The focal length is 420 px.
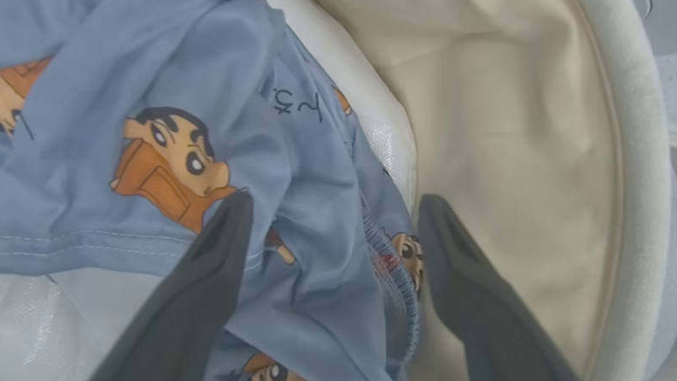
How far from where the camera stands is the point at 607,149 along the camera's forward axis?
133 millimetres

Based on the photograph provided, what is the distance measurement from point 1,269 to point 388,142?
7.02 inches

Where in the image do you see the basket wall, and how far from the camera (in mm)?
(530, 118), 155 mm

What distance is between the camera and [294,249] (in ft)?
0.587

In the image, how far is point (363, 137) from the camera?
217mm

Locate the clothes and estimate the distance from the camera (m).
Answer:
[146, 75], 0.147 m

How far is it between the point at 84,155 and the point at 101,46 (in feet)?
0.139

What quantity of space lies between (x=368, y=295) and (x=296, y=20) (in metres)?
0.130

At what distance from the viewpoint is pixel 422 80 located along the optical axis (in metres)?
0.204

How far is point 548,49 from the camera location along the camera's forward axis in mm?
138

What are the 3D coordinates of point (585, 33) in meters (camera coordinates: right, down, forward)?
(0.077, -0.049, 0.125)

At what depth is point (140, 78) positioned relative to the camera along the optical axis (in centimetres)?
14.7

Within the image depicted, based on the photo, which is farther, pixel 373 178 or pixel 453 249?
pixel 373 178

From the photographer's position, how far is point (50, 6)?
0.489ft

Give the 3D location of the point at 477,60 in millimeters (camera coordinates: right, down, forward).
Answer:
(57, -54, 168)

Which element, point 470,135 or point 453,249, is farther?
point 470,135

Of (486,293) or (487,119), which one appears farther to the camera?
(487,119)

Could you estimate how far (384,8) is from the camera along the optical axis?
0.587 feet

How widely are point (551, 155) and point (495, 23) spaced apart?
0.053 meters
